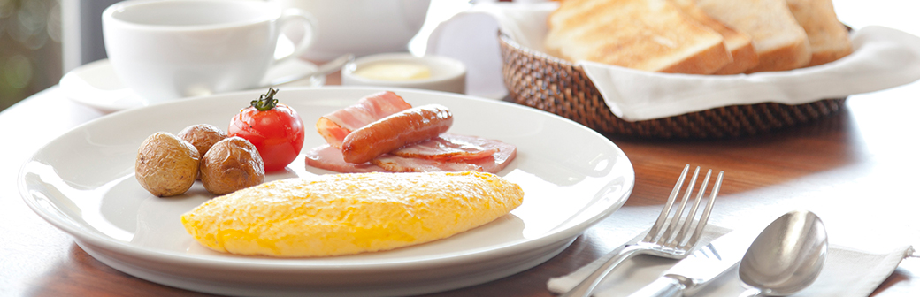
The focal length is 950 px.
Calculate the distance from the yellow omelette at (349, 212) to the grilled sausage at (395, 133). Measure in mm. Roughly is fine. Answer: 98 mm.
How far does the yellow omelette extend at its longest, in mm? Roughly is fine. Answer: 128 mm.
Which one is more in the foreground, the white plate at (121, 97) or the yellow omelette? Answer: The yellow omelette.
Give an estimate of the overall length of the white plate at (121, 97). Measure in mm. Roughly is fine. Answer: 161 mm.
longest dimension the small white bowl at (434, 64)
Measure in mm. Roughly is fine. Answer: 78 mm.
